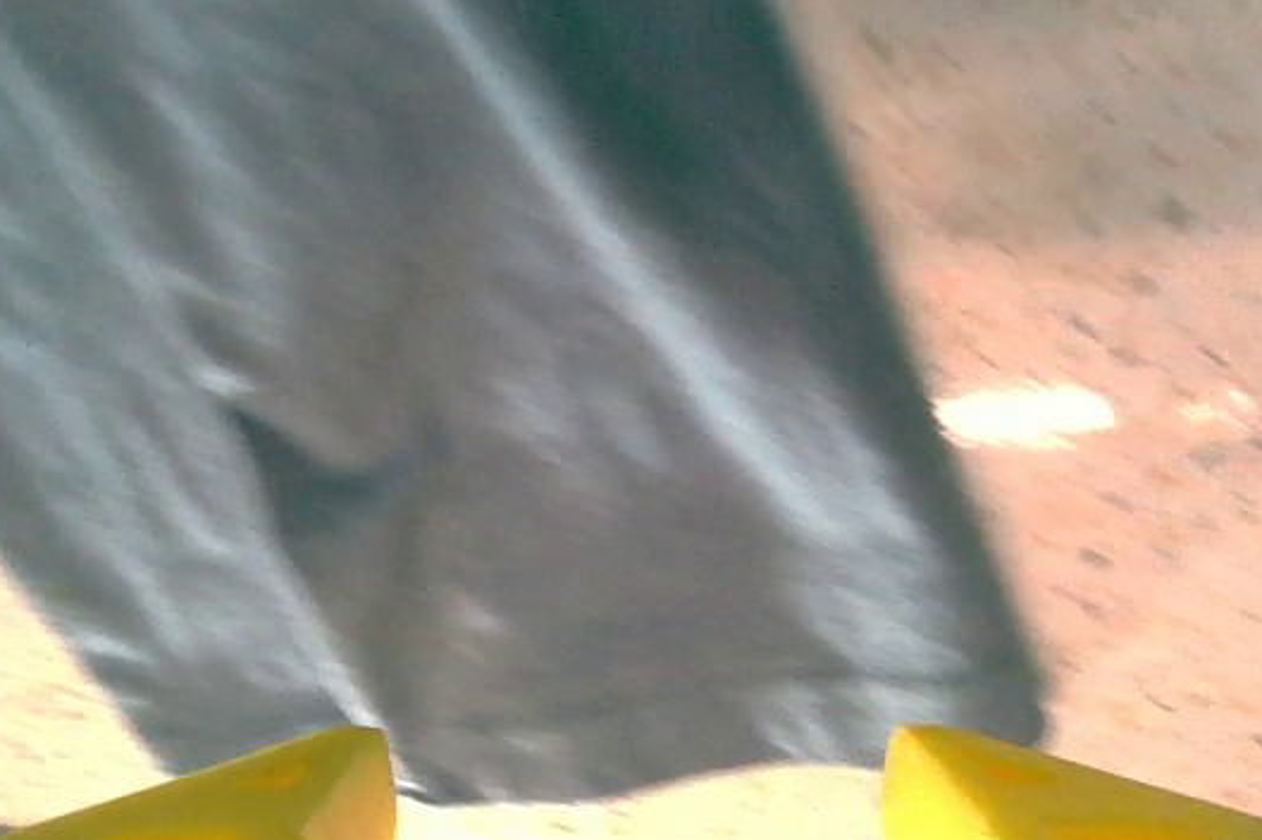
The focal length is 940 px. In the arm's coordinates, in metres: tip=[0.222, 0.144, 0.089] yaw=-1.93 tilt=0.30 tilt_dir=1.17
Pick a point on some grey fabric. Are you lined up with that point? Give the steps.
Grey fabric: at (370, 297)
Going straight down, the gripper lands at: (768, 438)
Gap right in the picture: about -0.074 m
Gap up in the picture: about 0.019 m
Picture right, in the arm's axes = (cos(yaw), sin(yaw)) = (cos(-1.93), sin(-1.93)) = (-0.352, -0.936)
Picture up, in the arm's axes = (-sin(yaw), cos(yaw)) = (0.936, -0.352)
Move = gap right * picture right + gap up * picture up = -0.074 * (-0.352, -0.936) + 0.019 * (0.936, -0.352) = (0.044, 0.063) m
Goal = tip + move = (0.222, 0.144) + (0.044, 0.063) = (0.266, 0.207) m
Length of the move = sqrt(0.044^2 + 0.063^2) = 0.077 m
Lined up (within 0.02 m)? 0.077 >= 0.02, so no
